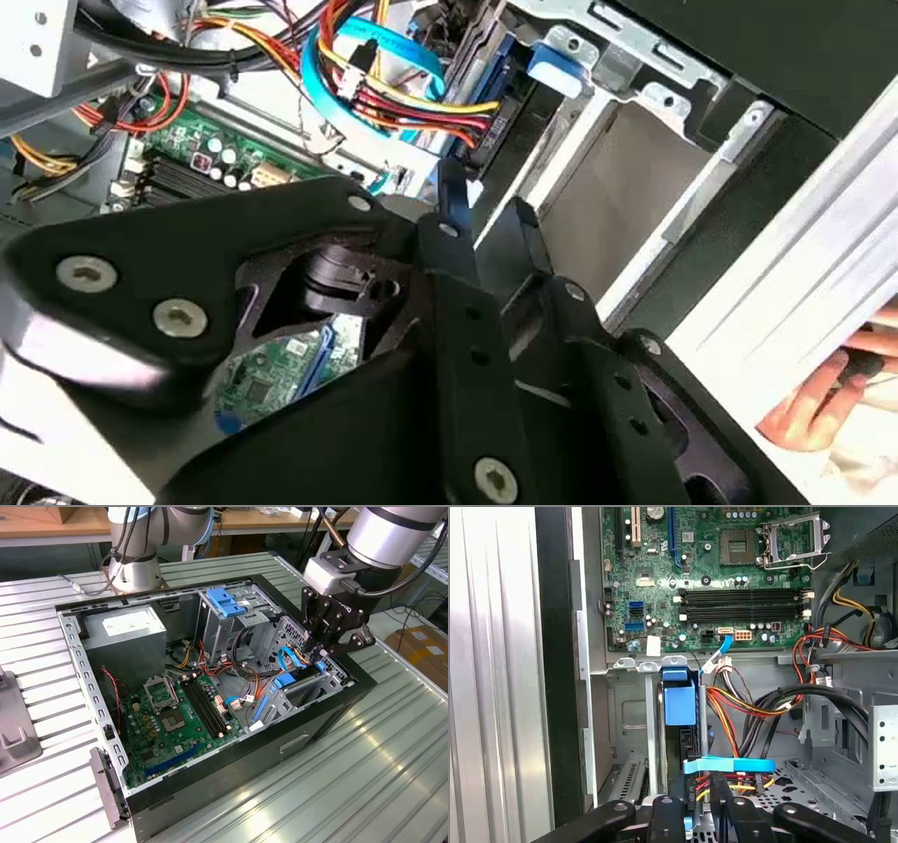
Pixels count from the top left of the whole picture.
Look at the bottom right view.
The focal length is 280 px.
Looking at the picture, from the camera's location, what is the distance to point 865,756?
25.5 centimetres

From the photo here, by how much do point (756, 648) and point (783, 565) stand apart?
0.103 metres

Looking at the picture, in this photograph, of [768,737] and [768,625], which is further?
[768,737]

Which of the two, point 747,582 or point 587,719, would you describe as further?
point 747,582

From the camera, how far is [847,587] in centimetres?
34.6

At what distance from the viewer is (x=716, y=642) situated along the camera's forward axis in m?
0.338

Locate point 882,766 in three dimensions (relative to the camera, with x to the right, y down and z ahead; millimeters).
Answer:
(148, 63, 195)

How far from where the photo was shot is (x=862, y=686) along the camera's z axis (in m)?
0.253

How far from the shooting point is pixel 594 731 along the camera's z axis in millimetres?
278

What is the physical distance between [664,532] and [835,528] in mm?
190

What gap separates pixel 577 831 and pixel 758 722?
243 millimetres

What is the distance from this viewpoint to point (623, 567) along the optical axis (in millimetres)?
329

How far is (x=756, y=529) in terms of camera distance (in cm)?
33.0

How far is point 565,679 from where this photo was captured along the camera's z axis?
17.7cm

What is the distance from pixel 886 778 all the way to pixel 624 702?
0.272 meters

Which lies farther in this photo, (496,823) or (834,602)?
(496,823)

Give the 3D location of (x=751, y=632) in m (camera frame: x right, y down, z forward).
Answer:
(0.093, -0.054, 0.330)
